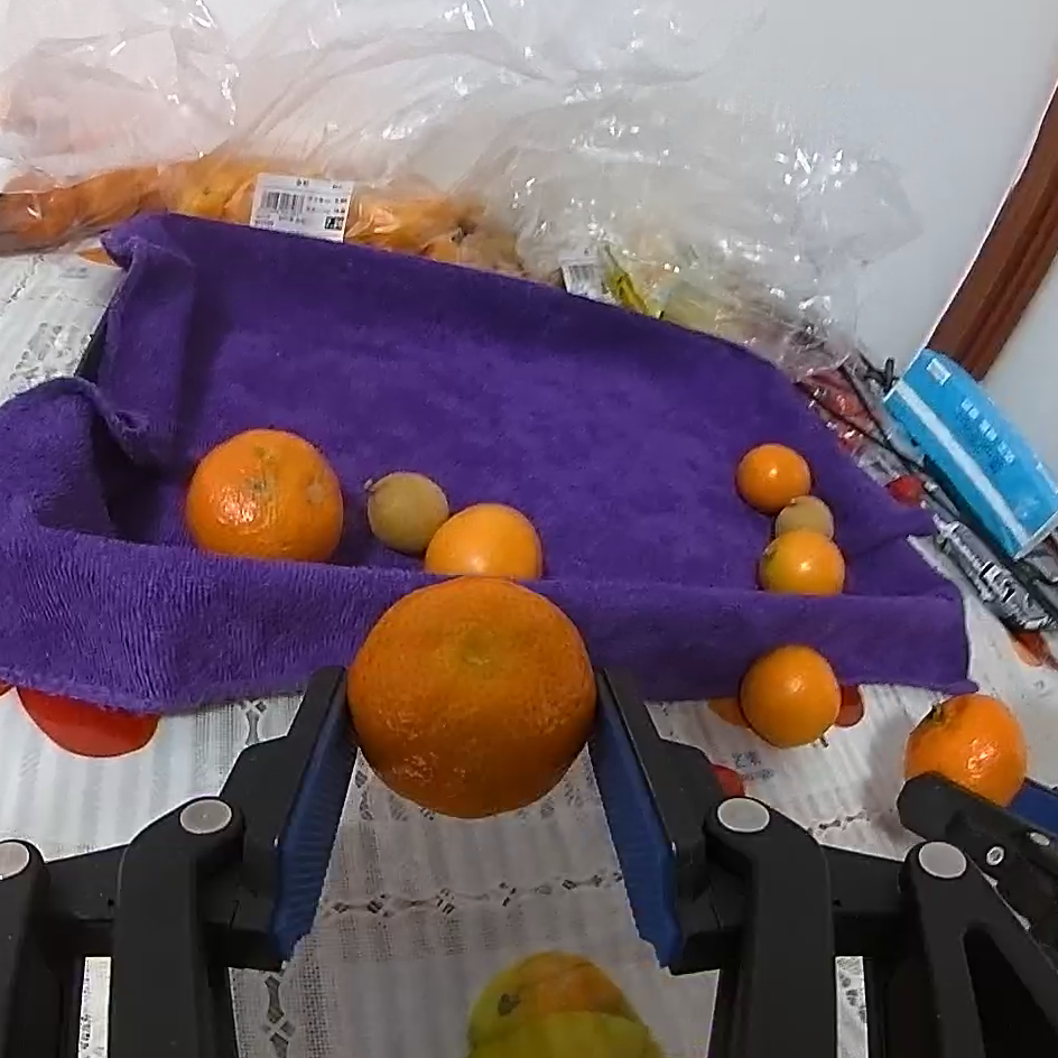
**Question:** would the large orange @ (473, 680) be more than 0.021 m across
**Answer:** Yes

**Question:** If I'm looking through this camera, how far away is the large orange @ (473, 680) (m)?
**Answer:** 0.100 m

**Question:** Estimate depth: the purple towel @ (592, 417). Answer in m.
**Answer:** 0.315 m

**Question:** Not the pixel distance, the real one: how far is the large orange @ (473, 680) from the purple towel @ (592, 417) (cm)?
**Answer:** 23.2 cm

